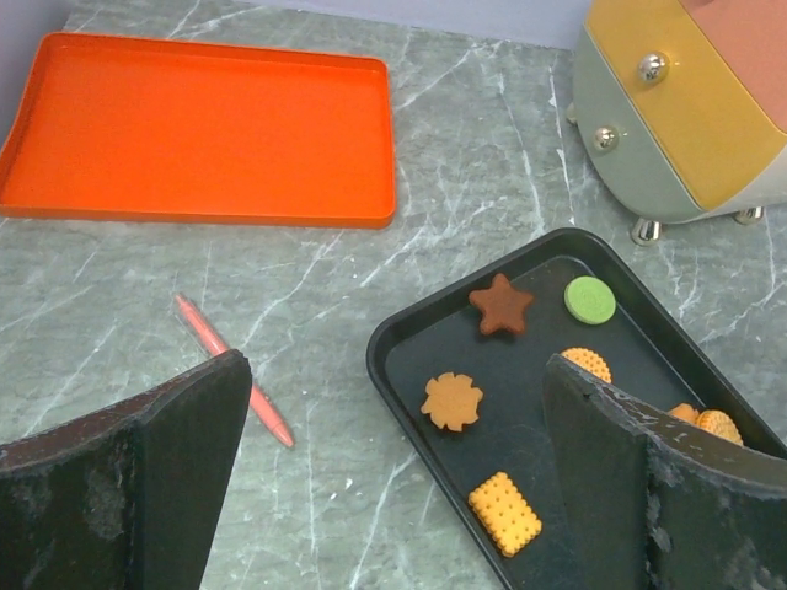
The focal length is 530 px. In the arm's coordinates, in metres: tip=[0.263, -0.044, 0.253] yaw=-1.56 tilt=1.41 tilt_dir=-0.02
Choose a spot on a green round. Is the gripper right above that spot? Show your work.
Green round: at (588, 294)
Going straight down, the gripper lands at: (345, 498)
Gap right in the image: about 0.193 m
Gap up in the image: about 0.169 m
Image right, in the arm's axes = (cos(yaw), sin(yaw)) = (cos(-1.56), sin(-1.56)) = (0.011, -1.000)
Image up, in the arm's axes = (-sin(yaw), cos(yaw)) = (1.000, 0.011)
Move = gap right * image right + gap up * image up = 0.193 * (0.011, -1.000) + 0.169 * (1.000, 0.011) = (0.171, -0.191) m
New position = tip + move = (0.263, -0.044) + (0.171, -0.191) = (0.434, -0.235) m
Length of the move = sqrt(0.171^2 + (-0.191)^2) = 0.256 m
Lined up (within 0.02 m)? 0.256 >= 0.02, so no
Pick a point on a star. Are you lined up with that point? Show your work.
Star: at (502, 301)
Going straight down, the gripper lands at: (345, 498)
Gap right in the image: about 0.113 m
Gap up in the image: about 0.149 m
Image right, in the arm's axes = (cos(yaw), sin(yaw)) = (cos(-1.56), sin(-1.56)) = (0.011, -1.000)
Image up, in the arm's axes = (-sin(yaw), cos(yaw)) = (1.000, 0.011)
Move = gap right * image right + gap up * image up = 0.113 * (0.011, -1.000) + 0.149 * (1.000, 0.011) = (0.150, -0.111) m
New position = tip + move = (0.263, -0.044) + (0.150, -0.111) = (0.413, -0.155) m
Length of the move = sqrt(0.150^2 + (-0.111)^2) = 0.187 m
Lined up (within 0.02 m)? 0.187 >= 0.02, so no
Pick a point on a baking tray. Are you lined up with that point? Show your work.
Baking tray: at (172, 129)
Going straight down, the gripper lands at: (345, 498)
Gap right in the image: about -0.179 m
Gap up in the image: about 0.306 m
Image right, in the arm's axes = (cos(yaw), sin(yaw)) = (cos(-1.56), sin(-1.56)) = (0.011, -1.000)
Image up, in the arm's axes = (-sin(yaw), cos(yaw)) = (1.000, 0.011)
Move = gap right * image right + gap up * image up = -0.179 * (0.011, -1.000) + 0.306 * (1.000, 0.011) = (0.304, 0.182) m
New position = tip + move = (0.263, -0.044) + (0.304, 0.182) = (0.567, 0.138) m
Length of the move = sqrt(0.304^2 + 0.182^2) = 0.354 m
Lined up (within 0.02 m)? 0.354 >= 0.02, so no
